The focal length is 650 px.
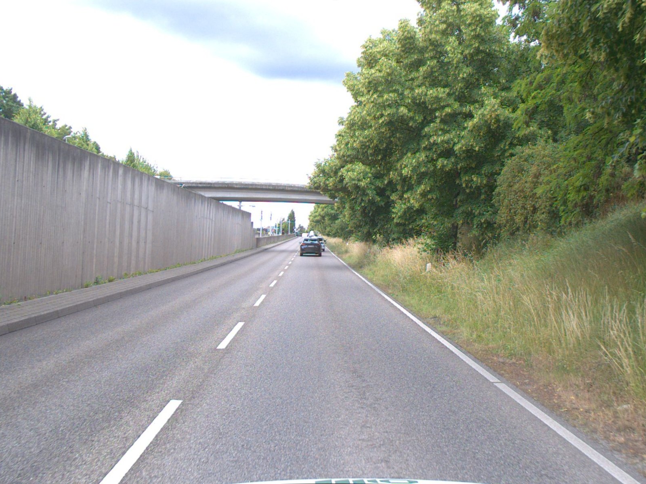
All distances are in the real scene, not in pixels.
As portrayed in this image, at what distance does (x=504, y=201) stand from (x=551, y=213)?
2.02 meters

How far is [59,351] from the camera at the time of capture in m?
8.92

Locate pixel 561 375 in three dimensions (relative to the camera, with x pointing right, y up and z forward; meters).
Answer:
(2.74, -1.46, 7.45)

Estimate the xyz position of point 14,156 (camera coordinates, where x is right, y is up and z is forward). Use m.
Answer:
(-5.86, 1.56, 12.48)

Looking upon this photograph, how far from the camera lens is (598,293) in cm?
1005

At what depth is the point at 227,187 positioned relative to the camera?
6454 centimetres

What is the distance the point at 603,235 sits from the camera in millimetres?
12491

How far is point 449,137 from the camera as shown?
62.8ft

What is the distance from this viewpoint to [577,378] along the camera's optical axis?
24.0ft

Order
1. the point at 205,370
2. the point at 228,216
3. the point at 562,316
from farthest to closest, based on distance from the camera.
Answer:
the point at 228,216, the point at 562,316, the point at 205,370

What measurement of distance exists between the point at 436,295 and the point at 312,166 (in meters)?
19.7

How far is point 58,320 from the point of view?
12.1m

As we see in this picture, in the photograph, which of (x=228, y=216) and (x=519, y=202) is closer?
(x=519, y=202)

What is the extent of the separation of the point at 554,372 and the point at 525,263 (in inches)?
319

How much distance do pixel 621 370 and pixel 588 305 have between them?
3682mm

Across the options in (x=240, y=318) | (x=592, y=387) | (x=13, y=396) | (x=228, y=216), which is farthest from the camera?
(x=228, y=216)

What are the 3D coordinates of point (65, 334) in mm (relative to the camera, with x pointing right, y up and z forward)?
(-4070, -1390, 10366)

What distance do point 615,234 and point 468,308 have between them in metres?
3.03

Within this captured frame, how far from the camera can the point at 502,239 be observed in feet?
64.5

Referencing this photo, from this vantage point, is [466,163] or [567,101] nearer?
[567,101]

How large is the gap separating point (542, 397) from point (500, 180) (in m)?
12.1

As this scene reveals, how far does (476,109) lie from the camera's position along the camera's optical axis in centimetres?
1919

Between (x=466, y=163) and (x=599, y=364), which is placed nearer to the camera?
(x=599, y=364)
